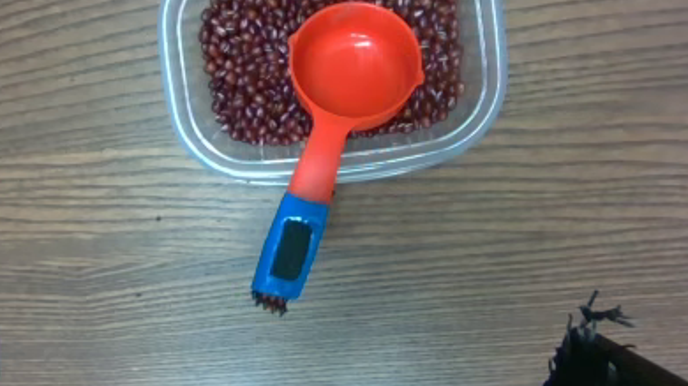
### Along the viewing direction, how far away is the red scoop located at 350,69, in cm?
It's about 28.1 centimeters away.

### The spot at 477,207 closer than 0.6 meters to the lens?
yes

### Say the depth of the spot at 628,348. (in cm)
36.1 centimeters or so.

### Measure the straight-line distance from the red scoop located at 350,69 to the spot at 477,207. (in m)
About 0.121 meters apart.

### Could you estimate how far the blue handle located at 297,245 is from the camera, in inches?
Approximately 10.2 inches.

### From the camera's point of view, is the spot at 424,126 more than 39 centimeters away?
no

